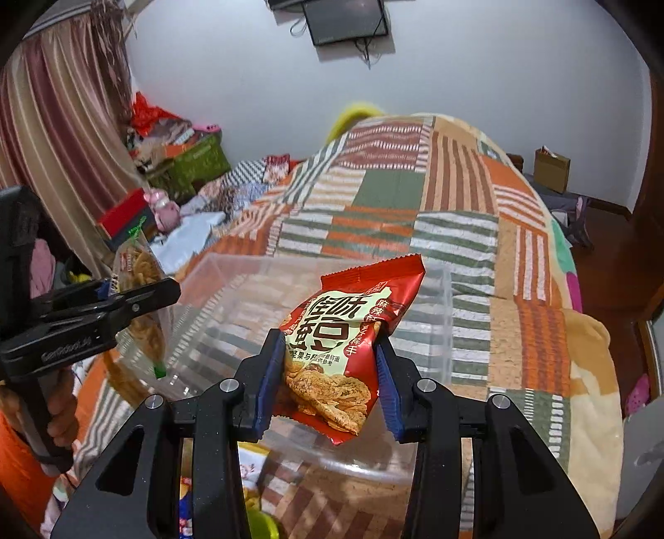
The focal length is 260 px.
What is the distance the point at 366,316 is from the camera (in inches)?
4.33

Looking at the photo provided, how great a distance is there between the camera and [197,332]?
295 mm

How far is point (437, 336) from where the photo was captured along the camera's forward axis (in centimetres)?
22.5

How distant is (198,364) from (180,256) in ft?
1.753

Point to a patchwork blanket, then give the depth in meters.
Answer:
(456, 194), 0.357 meters

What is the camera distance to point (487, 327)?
0.213 meters

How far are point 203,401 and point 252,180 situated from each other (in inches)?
40.21

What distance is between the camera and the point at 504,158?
49.6 centimetres

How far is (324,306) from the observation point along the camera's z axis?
130 mm

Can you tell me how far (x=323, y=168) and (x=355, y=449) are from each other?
19.59 inches

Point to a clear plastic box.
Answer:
[444,314]

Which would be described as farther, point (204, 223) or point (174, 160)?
point (174, 160)

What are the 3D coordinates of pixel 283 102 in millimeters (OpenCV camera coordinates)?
(-251, -1052, 1292)

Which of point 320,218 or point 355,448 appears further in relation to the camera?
point 320,218

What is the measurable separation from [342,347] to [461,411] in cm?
5.5

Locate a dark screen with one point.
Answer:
(346, 20)

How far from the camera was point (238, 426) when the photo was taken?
0.063 m

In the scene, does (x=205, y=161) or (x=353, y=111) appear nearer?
(x=353, y=111)

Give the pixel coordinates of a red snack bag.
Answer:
(348, 339)

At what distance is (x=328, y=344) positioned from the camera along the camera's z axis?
0.110m

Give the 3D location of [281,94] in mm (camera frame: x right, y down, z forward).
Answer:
(-259, -1093, 1253)
